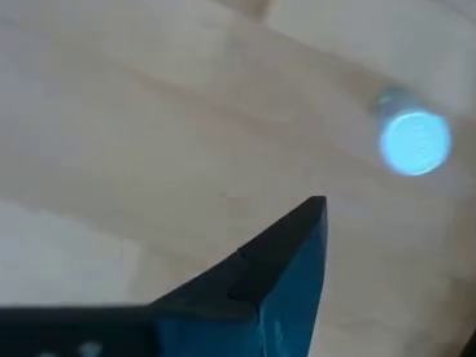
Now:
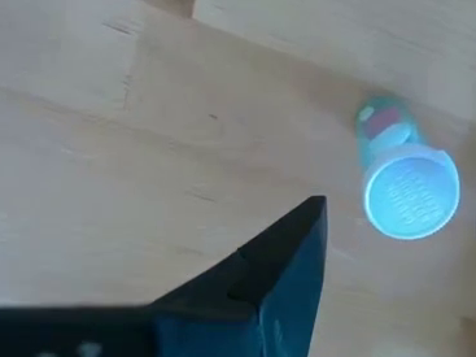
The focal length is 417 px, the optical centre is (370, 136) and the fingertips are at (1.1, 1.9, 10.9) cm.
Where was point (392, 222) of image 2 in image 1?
[403, 157]
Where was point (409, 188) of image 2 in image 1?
[416, 134]
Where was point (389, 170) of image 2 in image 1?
[403, 123]
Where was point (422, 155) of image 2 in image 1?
[426, 116]
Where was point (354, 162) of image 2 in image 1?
[371, 134]
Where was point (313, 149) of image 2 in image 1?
[341, 125]
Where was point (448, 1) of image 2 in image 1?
[446, 23]
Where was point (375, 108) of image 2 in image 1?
[391, 96]
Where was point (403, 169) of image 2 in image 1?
[414, 121]
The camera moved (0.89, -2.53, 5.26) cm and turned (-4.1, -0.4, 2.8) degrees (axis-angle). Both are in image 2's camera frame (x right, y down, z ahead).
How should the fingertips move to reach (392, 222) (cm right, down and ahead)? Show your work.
In image 1: (403, 157)
Lens distortion: small
With the camera's turn undone = (403, 157) rotated by (4.1, 0.4, -2.8) degrees = (406, 125)
Shift in y = 125 - 222 = -97 px
Pixels from centre = 125 - 136 = -11 px
Depth = (focal length * move down - pixels from centre * move ahead) / shift = (417 * (-2.53) - (-11) * 5.26) / (-97) = (-1055.01 - (-57.86)) / (-97) = -997.15 / (-97) = 10.3 cm
Right of the camera = (x - centre x) * depth / focal length = (392 - 370) * 10.3 / 417 = 0.5 cm
Down from the camera = (y - centre y) * depth / focal length = (222 - 136) * 10.3 / 417 = 2.1 cm
Offset = (right, down, depth) - fingertips = (0.5, 2.1, 10.3) - (1.1, 1.9, 10.9) = (-0.6, 0.2, -0.6) cm
Between the fingers? yes
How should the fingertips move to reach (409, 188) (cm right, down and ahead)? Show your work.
In image 1: (416, 134)
Lens distortion: small
With the camera's turn undone = (416, 134) rotated by (4.1, 0.4, -2.8) degrees = (418, 102)
Shift in y = 102 - 188 = -86 px
Pixels from centre = 102 - 136 = -34 px
Depth = (focal length * move down - pixels from centre * move ahead) / shift = (417 * (-2.53) - (-34) * 5.26) / (-86) = (-1055.01 - (-178.84)) / (-86) = -876.17 / (-86) = 10.2 cm
Right of the camera = (x - centre x) * depth / focal length = (409 - 370) * 10.2 / 417 = 1.0 cm
Down from the camera = (y - centre y) * depth / focal length = (188 - 136) * 10.2 / 417 = 1.3 cm
Offset = (right, down, depth) - fingertips = (1.0, 1.3, 10.2) - (1.1, 1.9, 10.9) = (-0.1, -0.6, -0.7) cm
Between the fingers? yes
